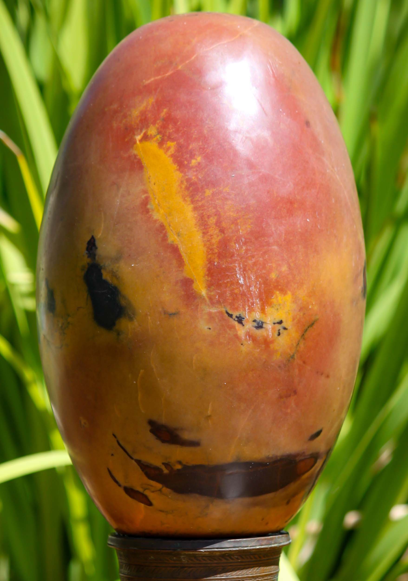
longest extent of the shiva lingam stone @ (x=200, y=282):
15.0 centimetres
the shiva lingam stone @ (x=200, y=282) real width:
9.4 centimetres
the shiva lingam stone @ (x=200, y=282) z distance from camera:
28.1 centimetres
